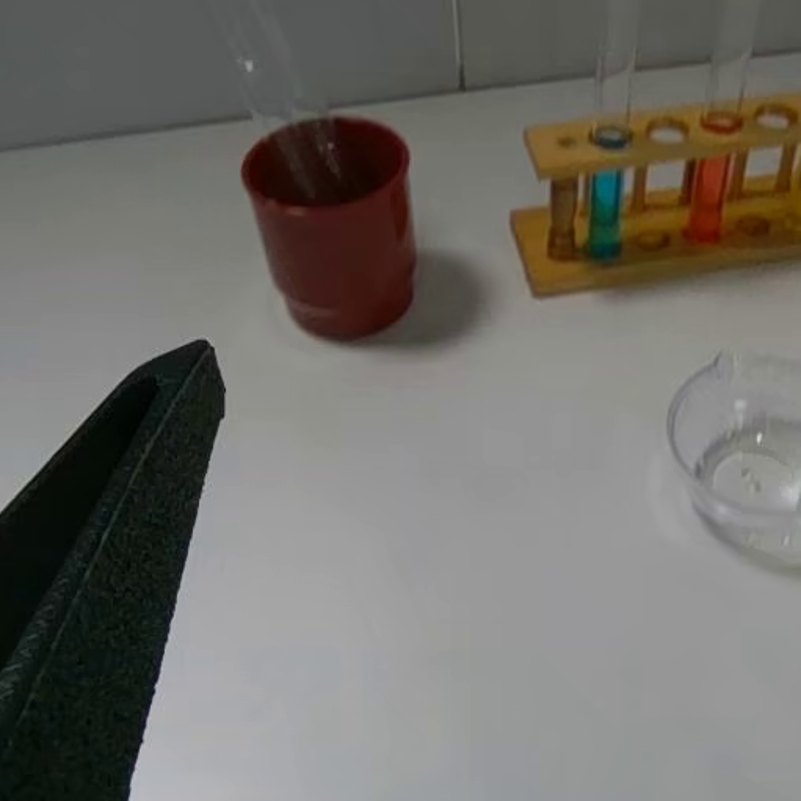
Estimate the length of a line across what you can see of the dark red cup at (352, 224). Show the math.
Actual size: about 7.3 cm
Endpoints: (264, 246), (410, 210)
Size in pixels = sqrt((410 - 264)^2 + (246 - 210)^2) = 150 px
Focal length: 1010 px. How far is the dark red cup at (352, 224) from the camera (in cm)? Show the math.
Depth = focal length * actual size / size in pixels = 1010 * 7.3 / 150 = 49.2 cm
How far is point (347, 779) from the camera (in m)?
0.38
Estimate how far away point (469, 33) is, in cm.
67.7
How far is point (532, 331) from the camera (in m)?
0.53
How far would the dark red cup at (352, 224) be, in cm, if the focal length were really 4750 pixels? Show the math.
Depth = focal length * actual size / size in pixels = 4750 * 7.3 / 150 = 231.2 cm
